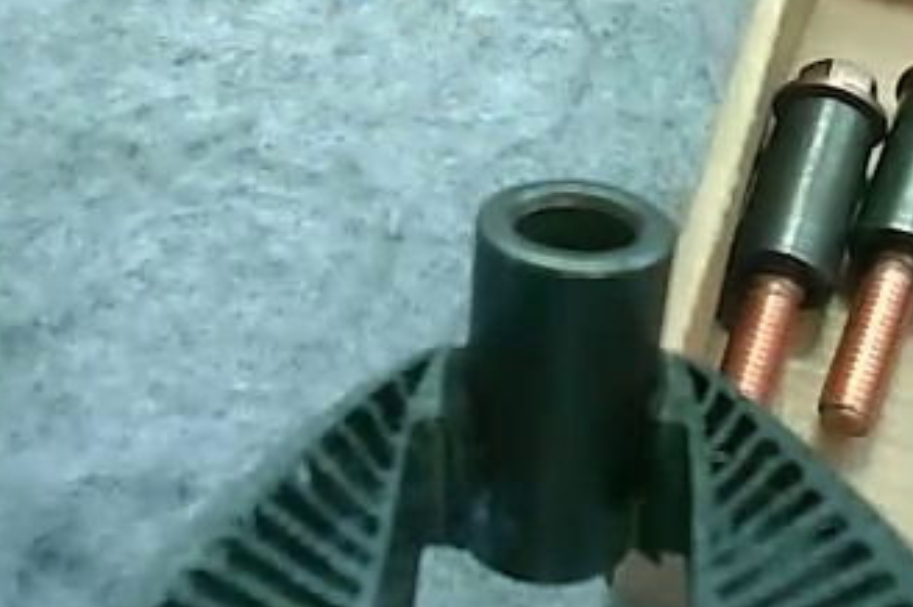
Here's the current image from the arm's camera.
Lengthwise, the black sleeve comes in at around 3.8 cm.
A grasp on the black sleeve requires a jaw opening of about 1.8 cm.
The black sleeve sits 11.0 cm from the camera.
